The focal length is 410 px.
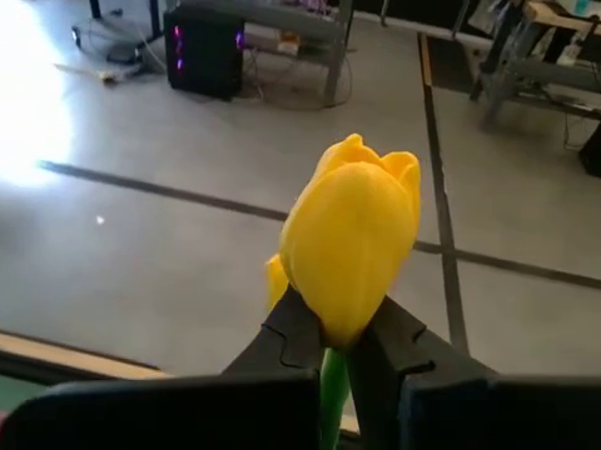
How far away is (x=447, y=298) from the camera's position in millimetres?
1788

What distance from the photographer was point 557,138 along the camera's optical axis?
10.393 ft

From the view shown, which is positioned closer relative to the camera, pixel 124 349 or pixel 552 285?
pixel 124 349

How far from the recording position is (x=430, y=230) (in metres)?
2.124

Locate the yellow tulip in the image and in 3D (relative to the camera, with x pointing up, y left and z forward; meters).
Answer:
(353, 238), at (-0.003, -0.011, 0.081)

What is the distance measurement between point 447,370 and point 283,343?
0.026 m

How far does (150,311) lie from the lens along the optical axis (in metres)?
1.539

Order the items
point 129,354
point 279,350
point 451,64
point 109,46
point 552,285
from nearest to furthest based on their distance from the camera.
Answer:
point 279,350
point 129,354
point 552,285
point 109,46
point 451,64

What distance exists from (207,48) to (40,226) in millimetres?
1558

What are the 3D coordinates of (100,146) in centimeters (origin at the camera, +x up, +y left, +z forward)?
(43.9, 112.0, 228.0)

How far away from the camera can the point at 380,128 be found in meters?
2.900

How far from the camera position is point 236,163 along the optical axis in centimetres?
233.1

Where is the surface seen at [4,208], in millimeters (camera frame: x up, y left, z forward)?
(76, 1341, 1837)

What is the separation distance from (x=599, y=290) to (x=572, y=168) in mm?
1238

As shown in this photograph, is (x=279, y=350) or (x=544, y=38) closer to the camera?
(x=279, y=350)

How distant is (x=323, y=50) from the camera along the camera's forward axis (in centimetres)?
297.0

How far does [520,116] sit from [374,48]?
1615mm

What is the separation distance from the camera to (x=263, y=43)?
9.460ft
